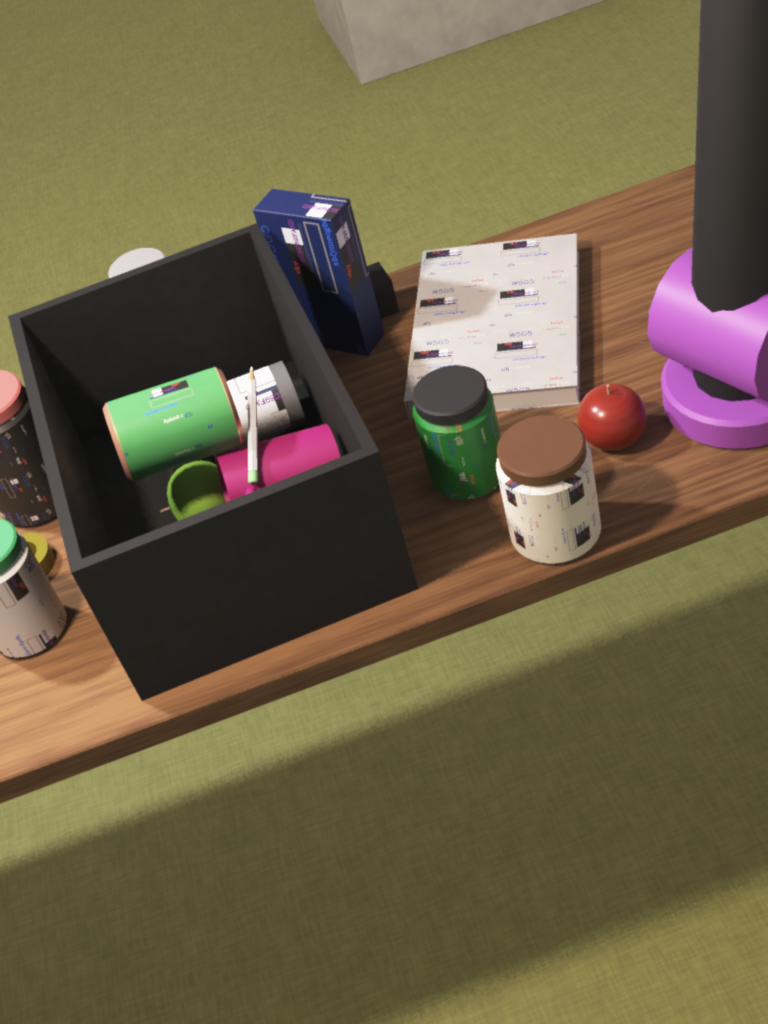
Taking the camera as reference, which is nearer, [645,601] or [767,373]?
[767,373]

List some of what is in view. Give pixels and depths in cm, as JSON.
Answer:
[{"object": "pencil", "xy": [252, 429], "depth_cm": 123.2}]

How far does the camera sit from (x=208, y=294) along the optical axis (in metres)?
1.398

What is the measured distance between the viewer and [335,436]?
1.318 metres

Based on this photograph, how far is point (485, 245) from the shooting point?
151.9cm

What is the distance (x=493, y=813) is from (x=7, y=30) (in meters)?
3.055

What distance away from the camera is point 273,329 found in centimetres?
145.0

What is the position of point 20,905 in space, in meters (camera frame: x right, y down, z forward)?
(-0.508, 0.550, 1.939)

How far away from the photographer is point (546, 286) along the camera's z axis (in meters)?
1.447

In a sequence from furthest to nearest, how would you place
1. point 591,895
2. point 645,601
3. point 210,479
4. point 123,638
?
point 645,601
point 591,895
point 210,479
point 123,638

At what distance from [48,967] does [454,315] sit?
41.57 inches

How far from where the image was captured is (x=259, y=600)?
46.04 inches

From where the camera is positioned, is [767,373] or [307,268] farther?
[307,268]

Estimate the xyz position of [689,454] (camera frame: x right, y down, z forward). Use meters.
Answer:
(0.280, -0.053, 1.271)

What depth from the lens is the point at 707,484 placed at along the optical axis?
124.1 cm

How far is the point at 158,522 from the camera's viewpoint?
1.350 m

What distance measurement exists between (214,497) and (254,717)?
862 millimetres

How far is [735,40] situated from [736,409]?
0.339 m
